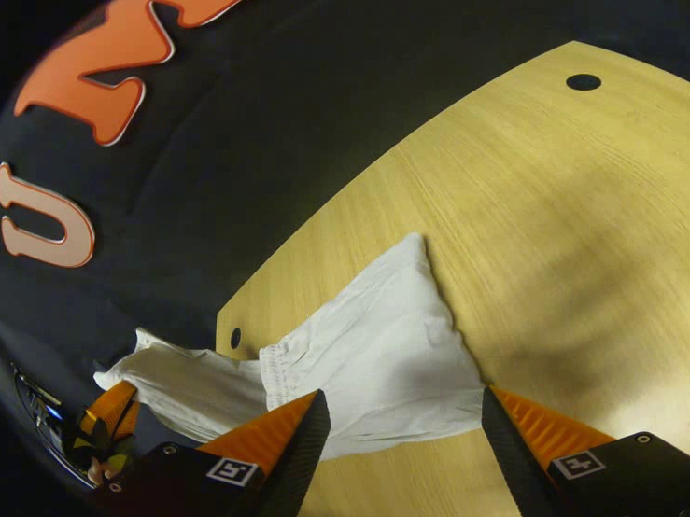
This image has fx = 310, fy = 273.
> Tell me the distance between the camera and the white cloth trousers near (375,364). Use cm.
26.1 centimetres
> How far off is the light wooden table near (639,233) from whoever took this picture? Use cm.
16.0 centimetres
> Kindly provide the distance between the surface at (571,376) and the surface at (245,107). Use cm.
53.1 centimetres
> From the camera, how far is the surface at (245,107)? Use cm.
37.6 centimetres
